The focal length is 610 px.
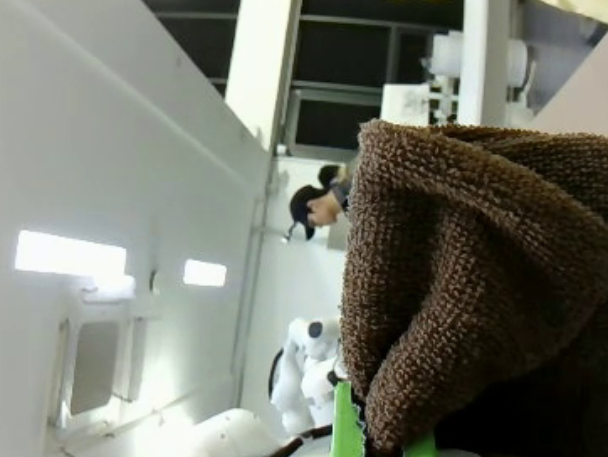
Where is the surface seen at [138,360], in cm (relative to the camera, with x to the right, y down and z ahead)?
(-103.4, 83.0, 369.5)

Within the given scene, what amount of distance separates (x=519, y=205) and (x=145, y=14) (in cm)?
363.6

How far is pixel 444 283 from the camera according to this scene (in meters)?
0.11

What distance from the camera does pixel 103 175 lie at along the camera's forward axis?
3103 mm

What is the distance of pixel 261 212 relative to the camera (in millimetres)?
5916

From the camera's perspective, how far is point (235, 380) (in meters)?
5.77

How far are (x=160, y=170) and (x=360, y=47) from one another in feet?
10.69

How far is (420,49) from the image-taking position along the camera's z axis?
624.0 centimetres

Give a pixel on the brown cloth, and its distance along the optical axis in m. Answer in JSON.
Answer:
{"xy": [521, 289], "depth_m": 0.113}

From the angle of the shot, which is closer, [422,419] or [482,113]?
[422,419]

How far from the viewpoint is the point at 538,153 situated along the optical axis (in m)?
0.13

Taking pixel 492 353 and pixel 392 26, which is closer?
pixel 492 353

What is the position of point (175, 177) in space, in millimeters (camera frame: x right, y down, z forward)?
(-867, -350, 4077)

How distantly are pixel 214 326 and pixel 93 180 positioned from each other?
2.37 meters

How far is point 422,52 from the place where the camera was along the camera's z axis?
624.3 cm

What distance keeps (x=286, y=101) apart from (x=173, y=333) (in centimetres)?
289.1

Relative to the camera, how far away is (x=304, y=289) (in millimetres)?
5856

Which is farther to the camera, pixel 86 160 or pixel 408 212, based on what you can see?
pixel 86 160
